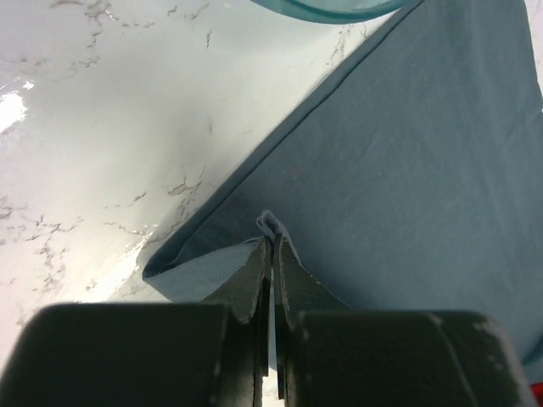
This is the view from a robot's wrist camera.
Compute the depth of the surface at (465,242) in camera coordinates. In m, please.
0.356 metres
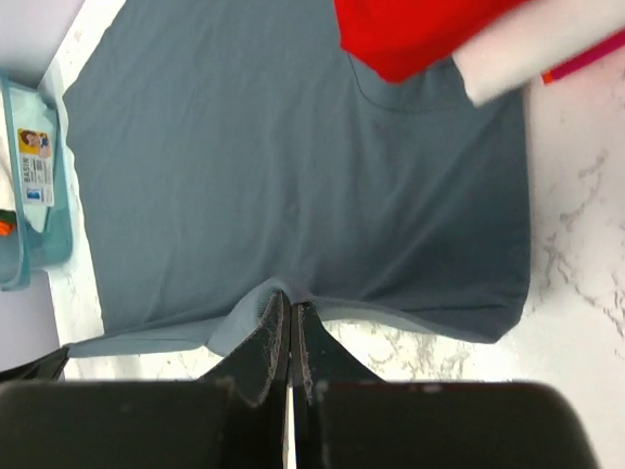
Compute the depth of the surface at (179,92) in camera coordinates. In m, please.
0.467 metres
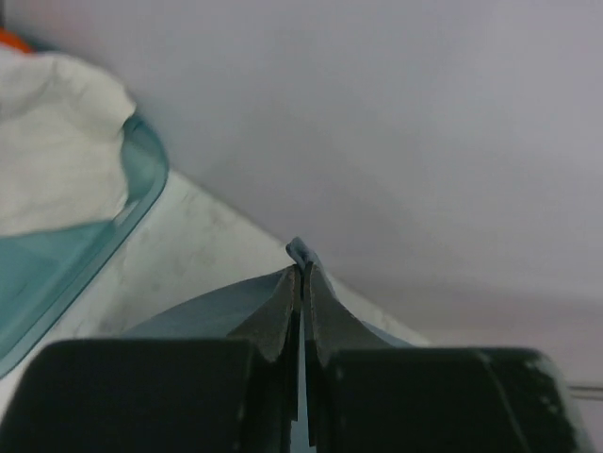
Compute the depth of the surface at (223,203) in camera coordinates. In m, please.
0.613 metres
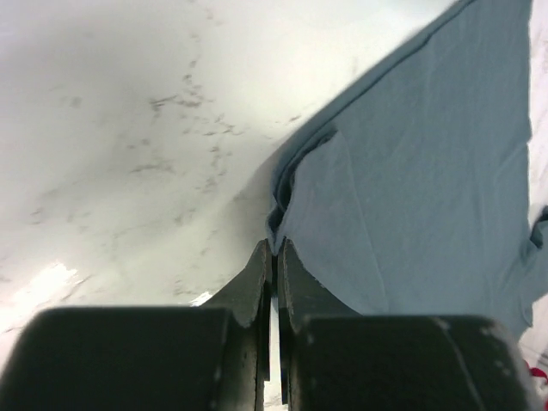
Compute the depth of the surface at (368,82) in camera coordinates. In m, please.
0.219 metres
